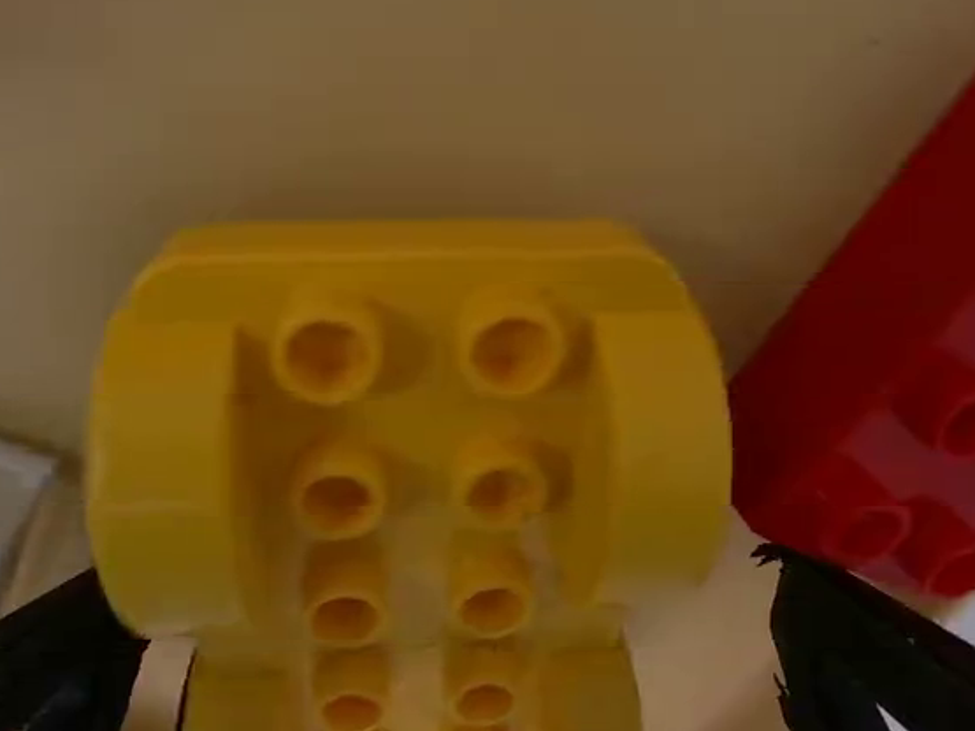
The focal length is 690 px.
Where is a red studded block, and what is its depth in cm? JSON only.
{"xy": [868, 399], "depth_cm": 7.3}
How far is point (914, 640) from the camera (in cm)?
6.8
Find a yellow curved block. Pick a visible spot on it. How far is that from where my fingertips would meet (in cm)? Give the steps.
Where the fingertips would meet: at (459, 593), depth ≈ 9.5 cm
Yellow curved block: at (403, 455), depth ≈ 6.8 cm
Forward = object depth - fingertip depth = 6.8 - 9.5 = -2.7 cm
Right of the fingertips ≈ -0.6 cm
Down from the fingertips ≈ -2.3 cm
Distance = √(forward² + right² + down²) = √((-2.7)² + (-0.6)² + (-2.3)²) = 3.6 cm
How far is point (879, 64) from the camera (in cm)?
7.6
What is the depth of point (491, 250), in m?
0.062
